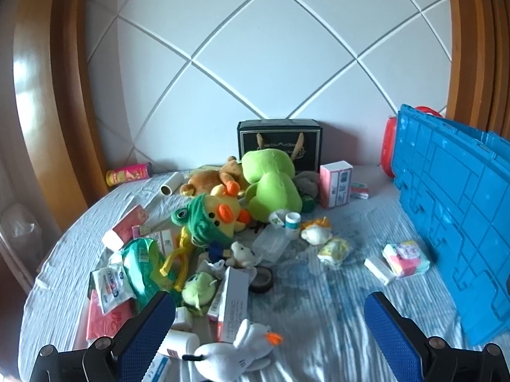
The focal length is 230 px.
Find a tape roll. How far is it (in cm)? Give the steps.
Position in the image: (262, 278)
Opposite edges: (258, 294), (266, 267)
Span in pixels = √((266 - 258)² + (294 - 267)²) = 28 px
Actual span ≈ 5.5 cm
Distance from the camera = focal length × actual span / span in pixels = 230 × 5.5 / 28 = 45.2 cm
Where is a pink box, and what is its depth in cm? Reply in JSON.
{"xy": [335, 185], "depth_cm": 60.1}
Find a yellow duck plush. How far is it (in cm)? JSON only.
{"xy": [218, 217], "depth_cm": 47.4}
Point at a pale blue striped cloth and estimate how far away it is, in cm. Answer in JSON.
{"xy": [312, 345], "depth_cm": 33.6}
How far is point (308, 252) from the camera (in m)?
0.505
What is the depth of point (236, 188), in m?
0.556
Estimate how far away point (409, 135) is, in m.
0.479
